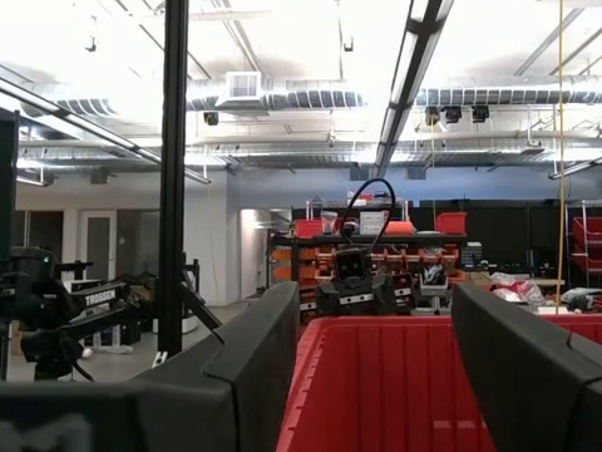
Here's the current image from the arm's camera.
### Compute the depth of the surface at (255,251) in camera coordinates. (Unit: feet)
19.7 feet

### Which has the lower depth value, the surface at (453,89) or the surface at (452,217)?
the surface at (452,217)

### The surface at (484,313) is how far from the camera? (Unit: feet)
0.3 feet

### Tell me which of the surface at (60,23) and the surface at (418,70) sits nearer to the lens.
the surface at (418,70)

